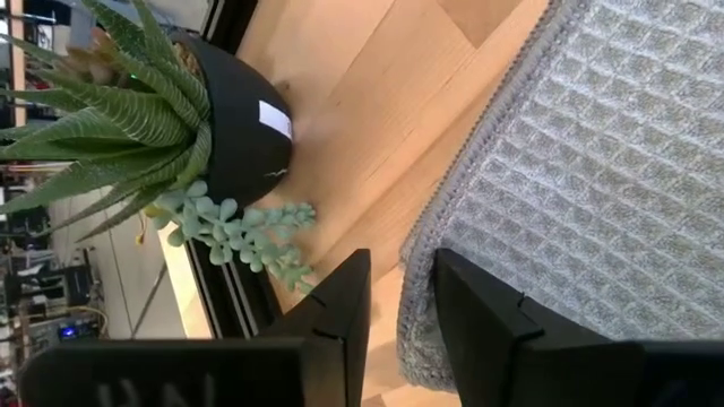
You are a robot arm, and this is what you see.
[request] Tell me the distance from the viewpoint to the spot at (x=76, y=178). [inches]
[reply] 5.5 inches
[request] Looking at this photo, is the spot at (x=129, y=170) or the spot at (x=704, y=84) farther from where the picture was taken?
[reply] the spot at (x=129, y=170)
[request] Which is closer to where the photo was taken from, the spot at (x=75, y=311) or the spot at (x=151, y=139)?
[reply] the spot at (x=151, y=139)
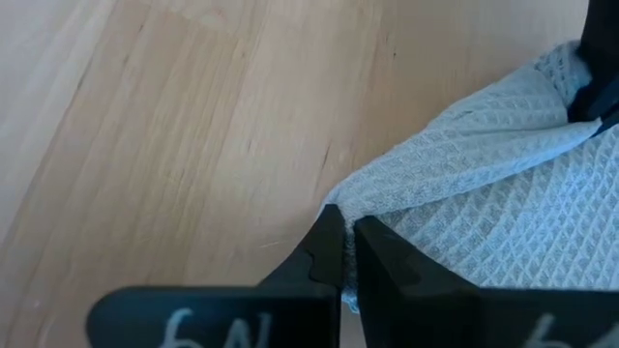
[request] Tell me the distance from the viewpoint to the spot at (x=16, y=150). [inches]
[reply] 3.2 inches
[request] Looking at this photo, is the spot at (x=308, y=302) or the spot at (x=289, y=108) farther from where the picture was taken?
[reply] the spot at (x=289, y=108)
